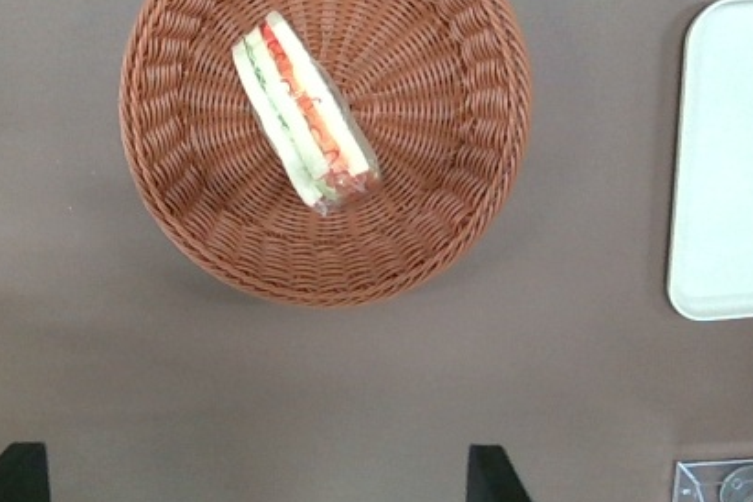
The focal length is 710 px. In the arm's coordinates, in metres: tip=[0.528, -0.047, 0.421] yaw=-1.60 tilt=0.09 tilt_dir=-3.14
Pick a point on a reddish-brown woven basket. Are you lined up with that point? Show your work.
Reddish-brown woven basket: at (403, 17)
Going straight down, the gripper lands at: (292, 191)
Error right in the image ≈ 0.081 m
Error up in the image ≈ 0.107 m
Image right, in the arm's axes = (cos(yaw), sin(yaw)) = (cos(-1.60), sin(-1.60)) = (-0.029, -1.000)
Image up, in the arm's axes = (-sin(yaw), cos(yaw)) = (1.000, -0.029)
Move = error right × image right + error up × image up = 0.081 × (-0.029, -1.000) + 0.107 × (1.000, -0.029) = (0.105, -0.084) m
New position = tip + move = (0.528, -0.047) + (0.105, -0.084) = (0.633, -0.131) m
Distance to move = √(0.105² + (-0.084)²) = 0.134 m
Lined up (within 0.02 m)? 0.134 ≥ 0.02, so no
